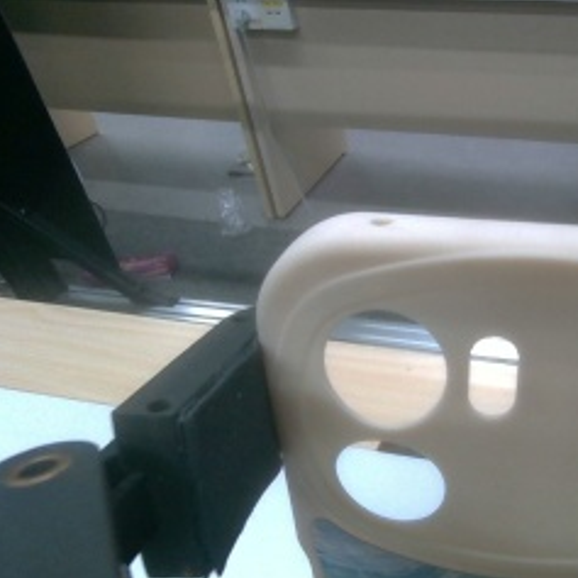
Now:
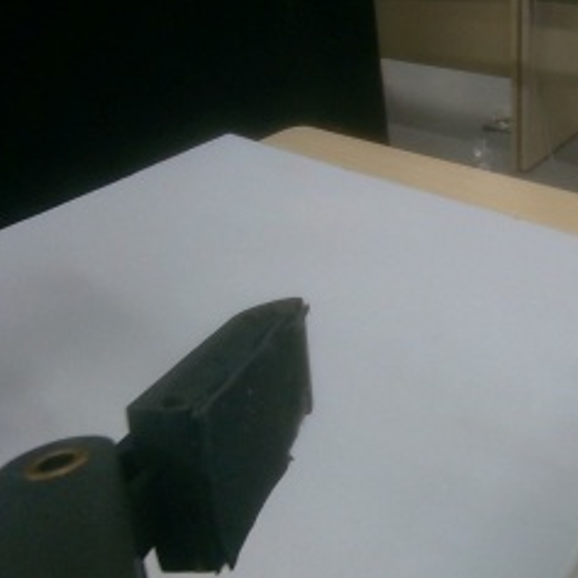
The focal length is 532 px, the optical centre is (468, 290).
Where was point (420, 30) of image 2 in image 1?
[117, 76]
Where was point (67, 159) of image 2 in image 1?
out of view
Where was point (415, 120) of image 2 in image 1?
[145, 175]
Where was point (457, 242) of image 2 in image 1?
hidden
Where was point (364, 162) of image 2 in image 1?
out of view
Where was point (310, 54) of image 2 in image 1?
out of view
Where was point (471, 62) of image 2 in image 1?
[191, 107]
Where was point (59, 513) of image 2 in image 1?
on the gripper
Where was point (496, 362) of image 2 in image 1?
out of view
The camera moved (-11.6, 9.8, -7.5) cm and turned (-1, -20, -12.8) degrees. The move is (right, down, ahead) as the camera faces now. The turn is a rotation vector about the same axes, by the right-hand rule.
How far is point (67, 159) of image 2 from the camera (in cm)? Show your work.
Same point in image 1: out of view, so can't triangulate
Depth ≈ 90.8 cm
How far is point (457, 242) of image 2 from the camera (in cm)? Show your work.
Same point in image 1: hidden, so can't triangulate
Depth ≈ 42.3 cm
